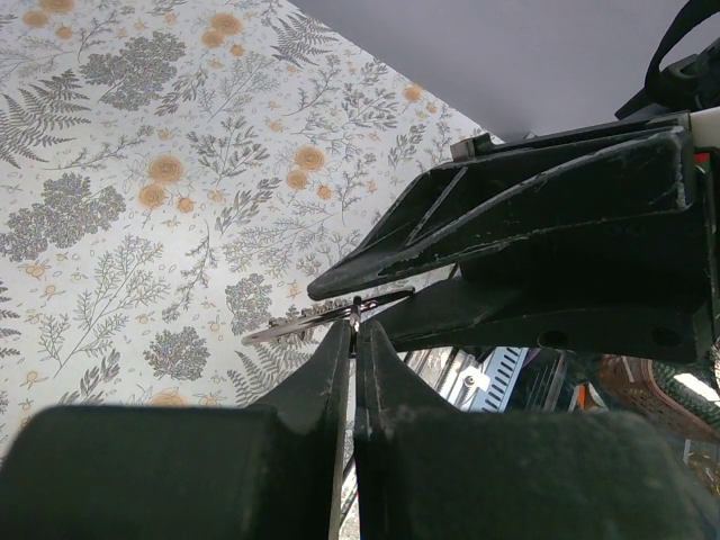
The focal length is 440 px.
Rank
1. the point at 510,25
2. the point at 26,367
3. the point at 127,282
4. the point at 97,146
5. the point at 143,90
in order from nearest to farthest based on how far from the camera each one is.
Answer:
the point at 26,367 < the point at 127,282 < the point at 97,146 < the point at 143,90 < the point at 510,25

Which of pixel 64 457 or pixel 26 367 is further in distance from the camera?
pixel 26 367

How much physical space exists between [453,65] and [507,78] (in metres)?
0.090

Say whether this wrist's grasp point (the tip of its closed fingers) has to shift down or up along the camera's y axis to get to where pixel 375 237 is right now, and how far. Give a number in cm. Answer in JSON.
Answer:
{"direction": "up", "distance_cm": 3.4}

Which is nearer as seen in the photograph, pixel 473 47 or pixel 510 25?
pixel 510 25

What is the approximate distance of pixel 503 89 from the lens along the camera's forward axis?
0.697 meters

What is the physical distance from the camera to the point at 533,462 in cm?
3.1

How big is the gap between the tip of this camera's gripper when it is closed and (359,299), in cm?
1.3

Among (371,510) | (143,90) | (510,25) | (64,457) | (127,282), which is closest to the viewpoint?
(64,457)

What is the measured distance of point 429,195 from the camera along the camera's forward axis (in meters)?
0.190

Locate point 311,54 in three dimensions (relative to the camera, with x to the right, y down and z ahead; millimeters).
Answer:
(-80, -343, 673)

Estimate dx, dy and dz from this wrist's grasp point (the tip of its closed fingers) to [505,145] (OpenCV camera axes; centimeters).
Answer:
(6.3, -7.3, 3.2)

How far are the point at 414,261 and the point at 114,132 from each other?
529mm

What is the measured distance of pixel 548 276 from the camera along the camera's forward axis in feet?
0.497

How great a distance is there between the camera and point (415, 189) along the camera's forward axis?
18.8cm

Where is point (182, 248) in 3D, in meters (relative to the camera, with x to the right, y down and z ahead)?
(-0.205, -0.032, 0.497)

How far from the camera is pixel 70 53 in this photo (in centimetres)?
56.1

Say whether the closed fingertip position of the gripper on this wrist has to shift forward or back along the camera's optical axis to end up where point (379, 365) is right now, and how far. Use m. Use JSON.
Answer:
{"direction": "back", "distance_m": 0.048}

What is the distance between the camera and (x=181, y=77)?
59.2 centimetres

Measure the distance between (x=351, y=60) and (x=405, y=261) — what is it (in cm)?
63.7

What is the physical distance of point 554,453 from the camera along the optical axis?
32mm

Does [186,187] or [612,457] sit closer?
[612,457]

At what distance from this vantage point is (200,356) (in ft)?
1.494

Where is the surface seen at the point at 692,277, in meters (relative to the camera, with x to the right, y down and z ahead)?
(0.099, 0.000, 0.130)

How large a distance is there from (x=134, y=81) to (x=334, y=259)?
0.356 meters

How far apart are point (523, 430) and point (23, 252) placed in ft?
1.823

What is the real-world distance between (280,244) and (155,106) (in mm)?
251
